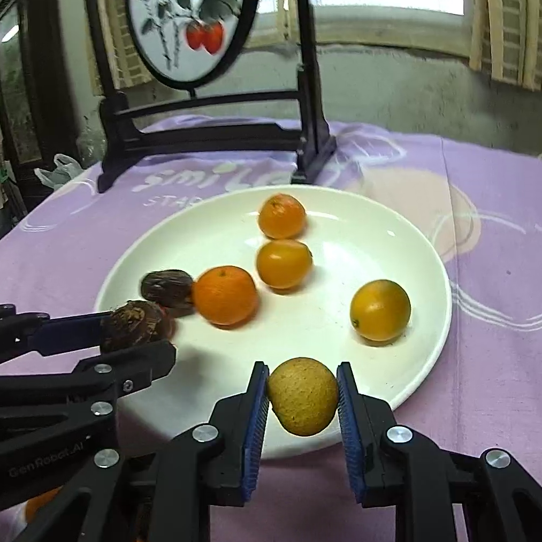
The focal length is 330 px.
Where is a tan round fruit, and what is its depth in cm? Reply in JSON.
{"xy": [303, 396], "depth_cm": 10.2}
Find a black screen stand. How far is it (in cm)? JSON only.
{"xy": [216, 136], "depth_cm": 41.5}
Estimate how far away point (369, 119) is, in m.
0.905
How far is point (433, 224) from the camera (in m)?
0.285
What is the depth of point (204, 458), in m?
0.068
